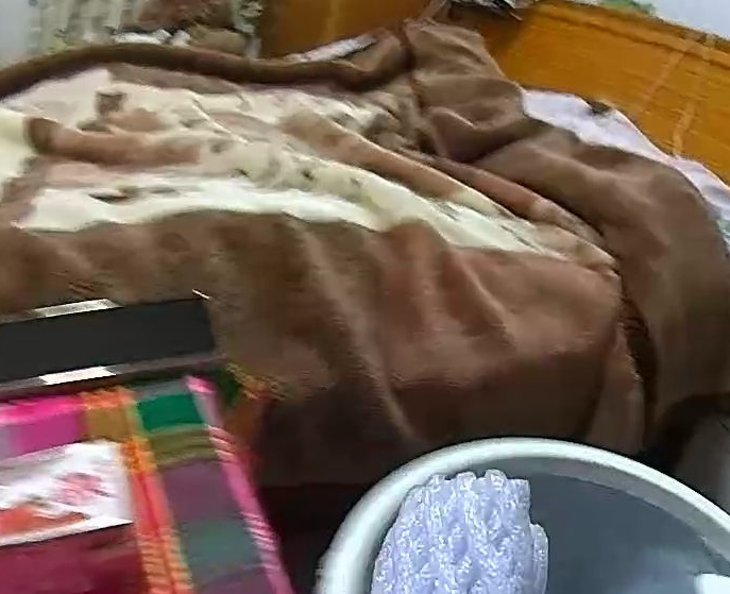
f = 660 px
The picture puts point (x=552, y=324) at a depth of 0.720 meters.
Comparing point (x=157, y=471) with point (x=570, y=63), the object at greater depth is point (x=570, y=63).
In this photo, of point (x=538, y=260) and point (x=680, y=57), the more distant one is point (x=680, y=57).
The distance from the camera to point (x=557, y=75) comes out to 1.631 meters.
The scene depth at point (x=185, y=592) is 0.237 meters.
Straight-line distance, point (x=538, y=260) to point (x=157, y=471): 0.568 meters.
